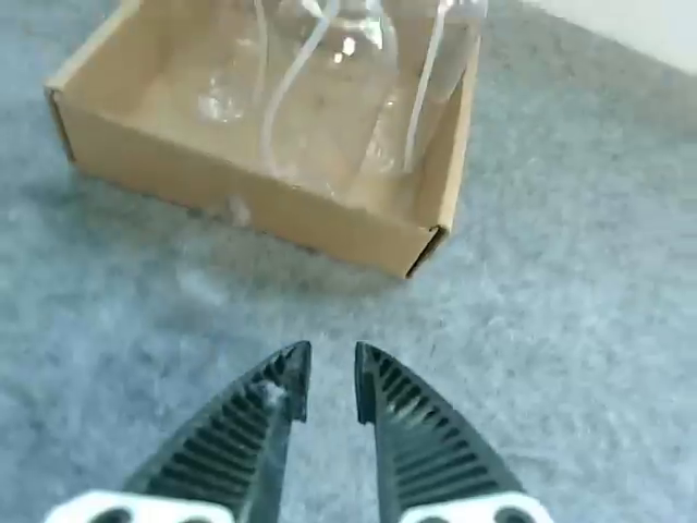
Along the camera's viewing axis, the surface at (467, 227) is nine inches out.
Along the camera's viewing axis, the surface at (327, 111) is nine inches out.
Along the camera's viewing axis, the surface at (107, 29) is eight inches out.
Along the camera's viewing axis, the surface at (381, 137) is ten inches out.
